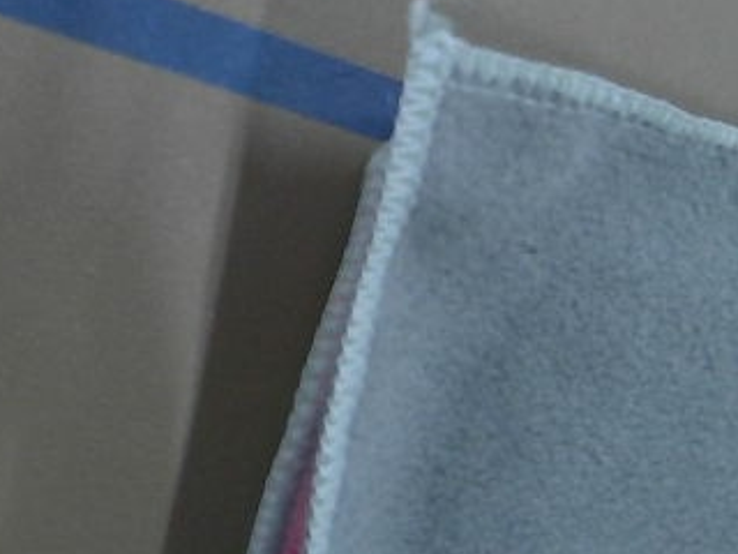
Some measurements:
- Distance from camera to the point at <206, 208>: does it exceed 20 centimetres? Write 1 for yes and 0 for no.
= 0
- Distance from camera to the point at <462, 225>: does it exceed 10 centimetres? Write 1 for yes and 0 for no.
= 1
- Distance from camera to the point at <416, 125>: does it exceed 40 centimetres? Write 1 for yes and 0 for no.
= 0
